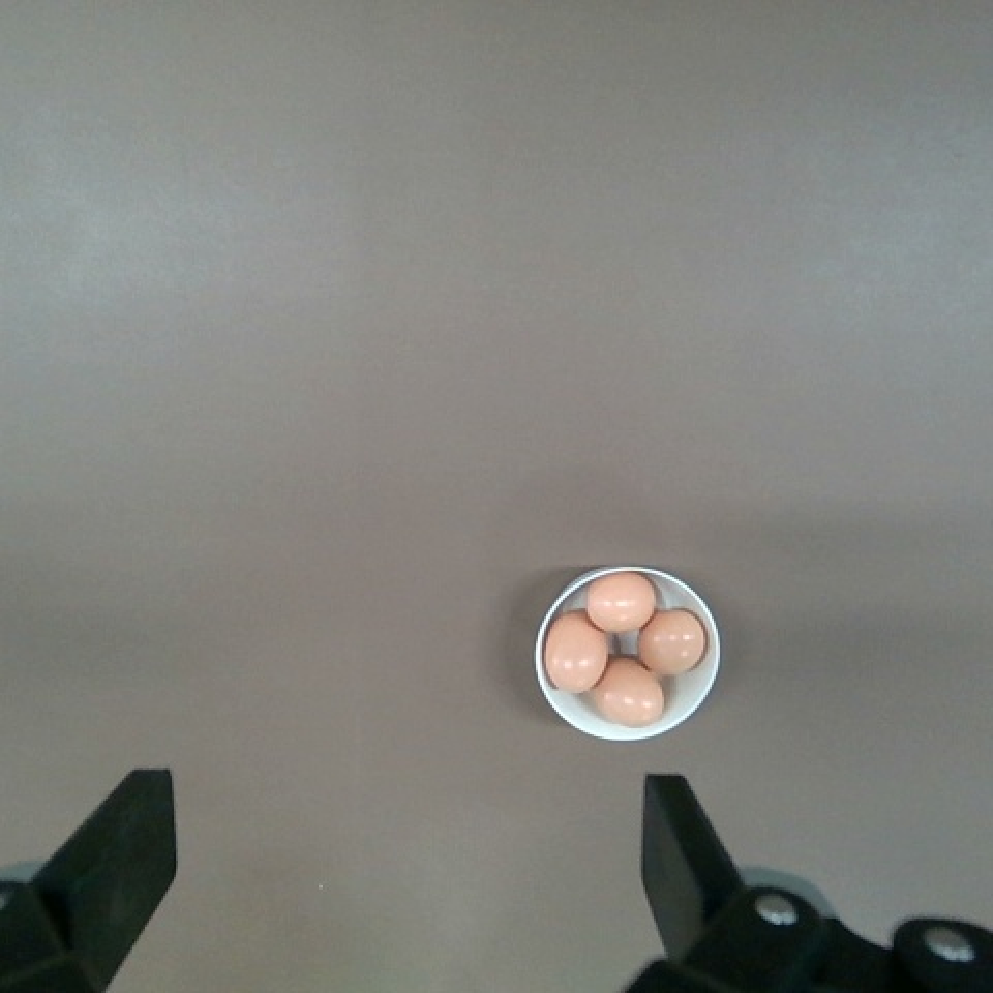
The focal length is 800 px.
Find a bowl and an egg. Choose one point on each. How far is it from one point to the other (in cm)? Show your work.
Bowl: at (685, 691), depth ~ 53.0 cm
Egg: at (576, 650), depth ~ 51.7 cm
Offset in the image plane ~ 8.1 cm
Depth offset = 53.0 - 51.7 = 1.3 cm
Total distance = sqrt(offset in the image plane**2 + depth offset**2) = sqrt(8.1**2 + 1.3**2) = 8.2 cm
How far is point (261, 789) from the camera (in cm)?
58.9
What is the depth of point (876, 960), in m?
0.101
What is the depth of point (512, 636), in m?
0.564
